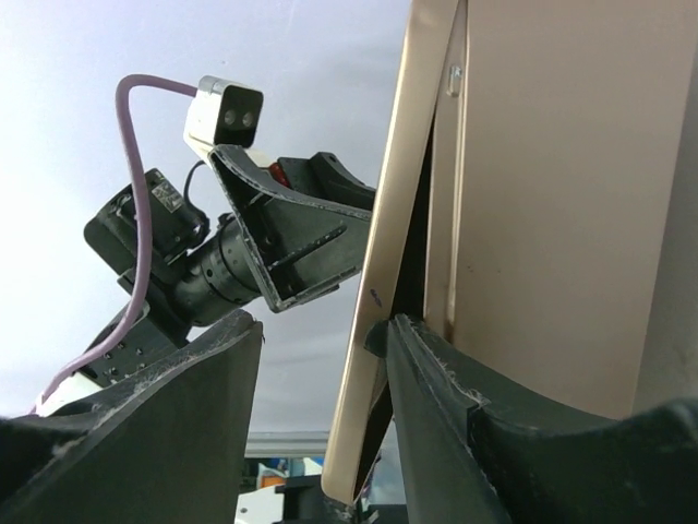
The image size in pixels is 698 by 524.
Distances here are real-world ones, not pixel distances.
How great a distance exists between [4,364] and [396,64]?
2.185 ft

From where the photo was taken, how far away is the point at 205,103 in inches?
12.10

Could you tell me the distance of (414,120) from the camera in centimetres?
13.5

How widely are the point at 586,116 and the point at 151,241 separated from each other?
0.934 ft

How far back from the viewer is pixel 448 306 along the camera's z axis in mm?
140

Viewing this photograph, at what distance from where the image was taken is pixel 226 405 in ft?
0.344

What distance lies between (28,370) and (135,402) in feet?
2.458

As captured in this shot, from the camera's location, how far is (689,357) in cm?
16.7

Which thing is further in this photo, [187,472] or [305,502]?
[305,502]

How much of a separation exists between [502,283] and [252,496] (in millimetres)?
412

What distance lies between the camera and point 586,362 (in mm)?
139

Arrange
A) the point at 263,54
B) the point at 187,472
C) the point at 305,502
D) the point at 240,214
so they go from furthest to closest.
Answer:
the point at 263,54 → the point at 305,502 → the point at 240,214 → the point at 187,472

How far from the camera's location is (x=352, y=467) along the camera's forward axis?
0.516 feet

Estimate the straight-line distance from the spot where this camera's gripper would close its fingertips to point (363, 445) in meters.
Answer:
0.045

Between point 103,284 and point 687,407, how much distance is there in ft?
2.191

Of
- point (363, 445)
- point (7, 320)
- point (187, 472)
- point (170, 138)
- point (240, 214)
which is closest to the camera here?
point (187, 472)

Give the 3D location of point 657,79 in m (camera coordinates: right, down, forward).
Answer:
(0.080, -0.048, 0.125)

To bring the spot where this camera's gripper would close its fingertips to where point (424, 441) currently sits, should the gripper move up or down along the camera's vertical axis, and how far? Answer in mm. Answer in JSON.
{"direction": "down", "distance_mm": 19}

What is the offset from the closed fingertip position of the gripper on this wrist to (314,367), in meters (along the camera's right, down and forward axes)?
(-0.046, 0.147, 0.594)

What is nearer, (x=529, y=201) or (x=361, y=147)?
(x=529, y=201)

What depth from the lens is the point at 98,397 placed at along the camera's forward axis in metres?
0.078

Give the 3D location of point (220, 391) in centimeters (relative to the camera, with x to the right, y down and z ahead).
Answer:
(-2.7, 2.8, 10.0)

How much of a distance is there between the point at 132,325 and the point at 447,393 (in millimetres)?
314

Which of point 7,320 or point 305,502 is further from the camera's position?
point 7,320

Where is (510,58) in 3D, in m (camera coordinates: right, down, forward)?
(0.043, -0.054, 0.127)

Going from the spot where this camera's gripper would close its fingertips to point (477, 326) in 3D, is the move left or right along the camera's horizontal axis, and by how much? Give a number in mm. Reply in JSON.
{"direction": "right", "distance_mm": 46}

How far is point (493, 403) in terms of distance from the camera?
7.5cm
